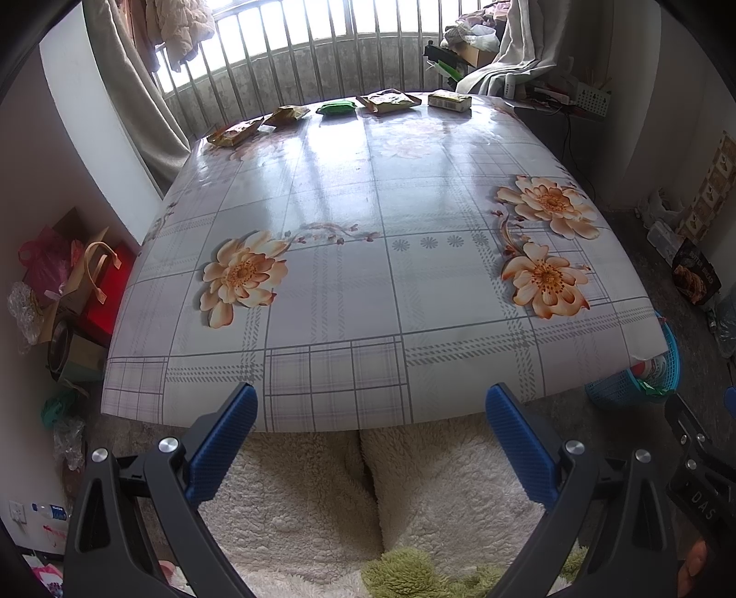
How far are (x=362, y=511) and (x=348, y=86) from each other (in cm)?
230.9

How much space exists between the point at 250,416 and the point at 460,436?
0.496ft

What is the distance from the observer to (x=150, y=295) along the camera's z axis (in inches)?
10.12

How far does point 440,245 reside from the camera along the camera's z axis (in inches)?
9.85

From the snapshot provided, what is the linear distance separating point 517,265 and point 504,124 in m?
0.367

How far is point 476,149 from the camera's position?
34.4 centimetres

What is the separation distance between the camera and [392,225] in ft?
0.886

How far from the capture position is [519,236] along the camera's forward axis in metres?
0.248

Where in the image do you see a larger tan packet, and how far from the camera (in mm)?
(389, 100), 439 mm

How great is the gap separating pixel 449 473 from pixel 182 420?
8.41 inches

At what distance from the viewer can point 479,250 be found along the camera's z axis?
0.243 meters

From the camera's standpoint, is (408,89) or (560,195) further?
(408,89)

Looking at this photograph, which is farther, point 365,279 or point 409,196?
point 409,196

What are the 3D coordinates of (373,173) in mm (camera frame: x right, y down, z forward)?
(9, -173, 326)

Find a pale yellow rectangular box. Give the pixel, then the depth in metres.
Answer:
[450, 100], 0.422 metres

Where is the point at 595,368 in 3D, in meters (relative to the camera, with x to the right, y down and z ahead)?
(0.191, 0.048, 0.176)

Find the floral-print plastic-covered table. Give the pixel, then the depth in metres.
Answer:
[368,294], 0.229 metres

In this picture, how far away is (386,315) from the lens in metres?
0.217

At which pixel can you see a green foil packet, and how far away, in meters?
(337, 107), 0.448 meters

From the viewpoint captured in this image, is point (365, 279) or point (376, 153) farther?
point (376, 153)

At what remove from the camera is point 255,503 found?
173 mm

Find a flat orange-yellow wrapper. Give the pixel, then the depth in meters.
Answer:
(235, 132), 0.456 meters

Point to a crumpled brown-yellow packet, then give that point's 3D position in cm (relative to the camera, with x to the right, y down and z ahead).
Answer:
(288, 114), at (-15.4, -38.6, 44.4)
